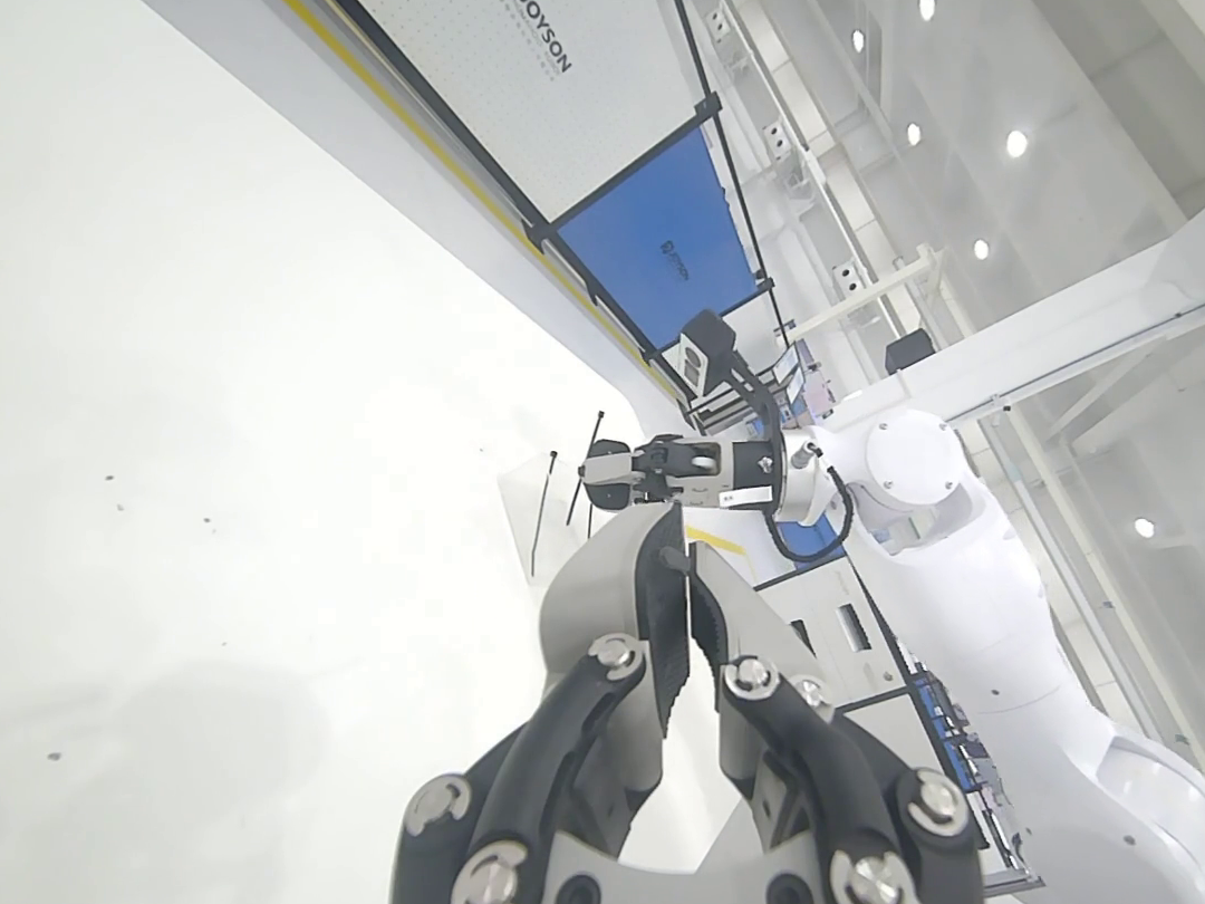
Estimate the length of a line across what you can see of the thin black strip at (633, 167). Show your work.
Physical size ≈ 80.3 cm
Edges: (559, 228), (718, 98)
Apparent size = √((718 − 559)² + (228 − 98)²) = 205 px
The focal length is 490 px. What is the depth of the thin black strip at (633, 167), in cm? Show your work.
Distance = focal length × physical size ÷ apparent size = 490 × 80.3 ÷ 205 = 191.9 cm
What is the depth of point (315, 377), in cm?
26.5
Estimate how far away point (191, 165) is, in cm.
24.2
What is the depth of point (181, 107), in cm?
24.8
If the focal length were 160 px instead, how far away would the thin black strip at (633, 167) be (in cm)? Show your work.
Distance = focal length × physical size ÷ apparent size = 160 × 80.3 ÷ 205 = 62.7 cm
